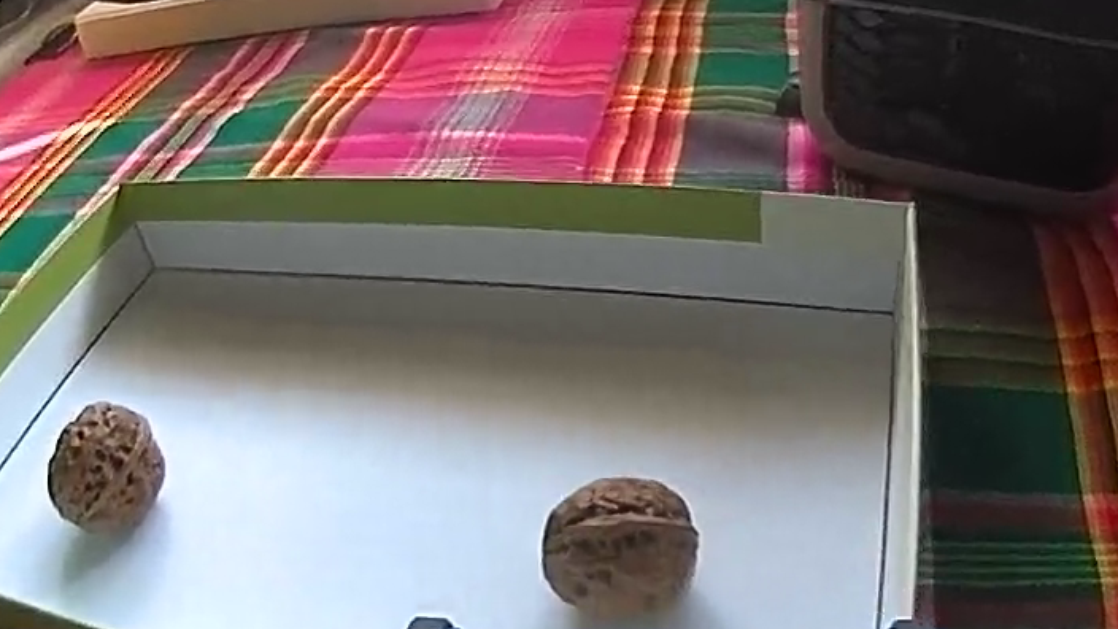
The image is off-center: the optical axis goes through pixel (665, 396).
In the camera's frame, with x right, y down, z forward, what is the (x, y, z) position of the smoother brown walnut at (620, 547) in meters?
(-0.008, 0.027, 0.177)
